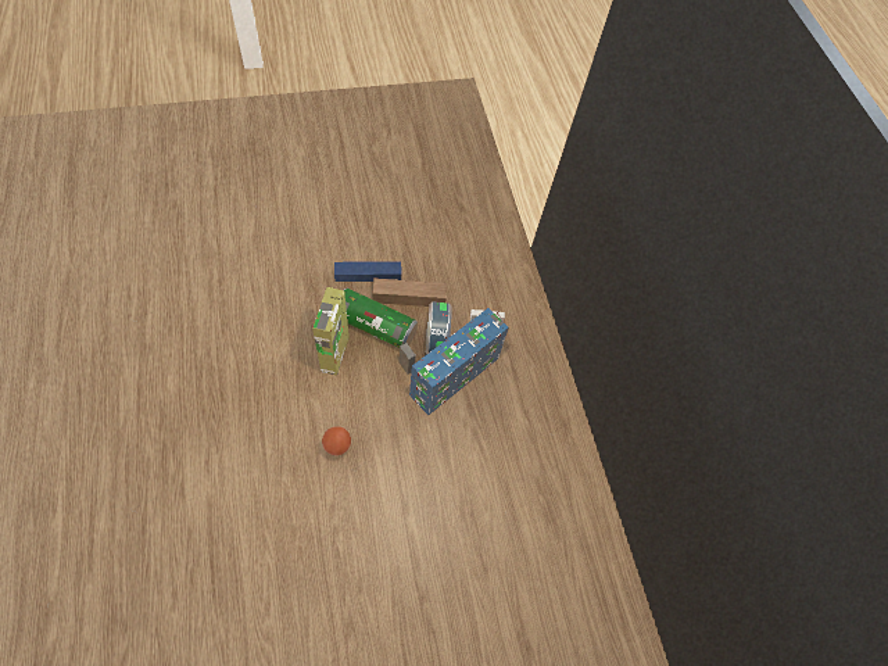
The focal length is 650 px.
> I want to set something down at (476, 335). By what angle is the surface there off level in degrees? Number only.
0
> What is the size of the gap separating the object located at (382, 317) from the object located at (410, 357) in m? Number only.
0.008
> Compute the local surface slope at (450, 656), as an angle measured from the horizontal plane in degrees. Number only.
0
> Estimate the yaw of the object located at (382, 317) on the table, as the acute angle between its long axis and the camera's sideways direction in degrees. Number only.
26
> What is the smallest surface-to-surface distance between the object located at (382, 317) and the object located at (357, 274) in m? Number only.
0.036
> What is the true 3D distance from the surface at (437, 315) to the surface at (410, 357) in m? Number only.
0.077
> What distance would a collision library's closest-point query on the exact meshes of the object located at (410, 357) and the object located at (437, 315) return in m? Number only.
0.024
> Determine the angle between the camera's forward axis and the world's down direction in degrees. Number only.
29
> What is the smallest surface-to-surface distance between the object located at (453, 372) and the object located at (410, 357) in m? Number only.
0.027
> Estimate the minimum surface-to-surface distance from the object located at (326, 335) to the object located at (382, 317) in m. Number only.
0.012
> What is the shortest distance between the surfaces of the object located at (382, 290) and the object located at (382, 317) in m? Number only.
0.012
